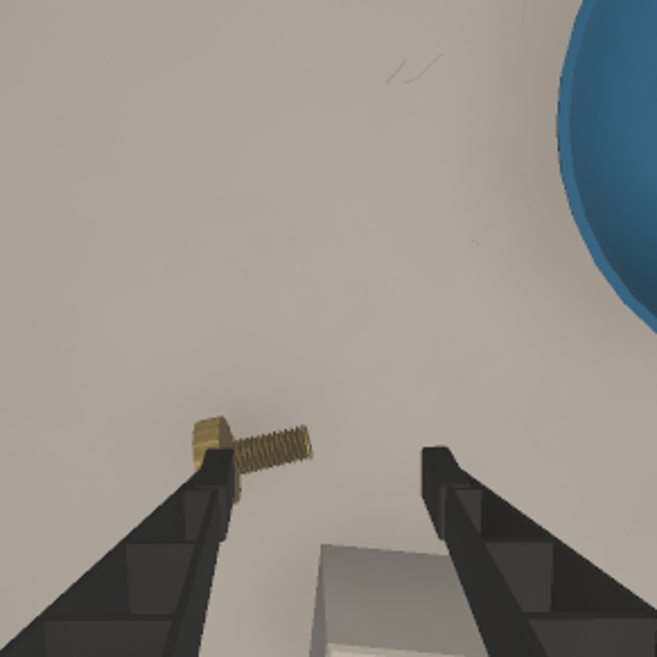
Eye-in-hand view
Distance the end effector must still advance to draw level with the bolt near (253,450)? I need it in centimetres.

roughly 4 centimetres

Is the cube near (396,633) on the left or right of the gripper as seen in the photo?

right

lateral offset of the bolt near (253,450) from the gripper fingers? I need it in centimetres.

2 centimetres left

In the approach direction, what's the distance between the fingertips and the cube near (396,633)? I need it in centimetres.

roughly 1 centimetre

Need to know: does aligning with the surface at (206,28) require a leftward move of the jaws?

yep

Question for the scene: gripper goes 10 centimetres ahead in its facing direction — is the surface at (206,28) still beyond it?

nope

